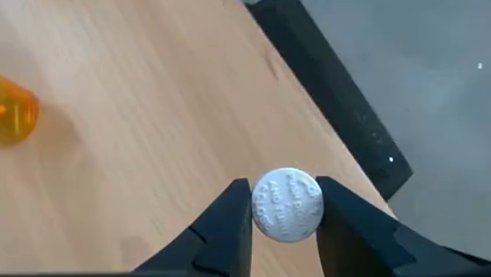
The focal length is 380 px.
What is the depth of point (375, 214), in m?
0.082
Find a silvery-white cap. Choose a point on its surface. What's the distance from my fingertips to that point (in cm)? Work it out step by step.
Where the fingertips would meet: pixel (287, 193), depth ≈ 10.9 cm
Silvery-white cap: pixel (288, 204), depth ≈ 9.5 cm
Ahead = object depth − fingertip depth = 9.5 − 10.9 = -1.4 cm
Right of the fingertips ≈ -0.1 cm
Down from the fingertips ≈ 0.0 cm
Straight-line distance = √(ahead² + right² + down²) = √((-1.4)² + (-0.1)² + 0.0²) = 1.4 cm
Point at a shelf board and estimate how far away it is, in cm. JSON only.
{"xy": [102, 151], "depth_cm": 22.4}
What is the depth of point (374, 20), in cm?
130.7
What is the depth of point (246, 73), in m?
0.235
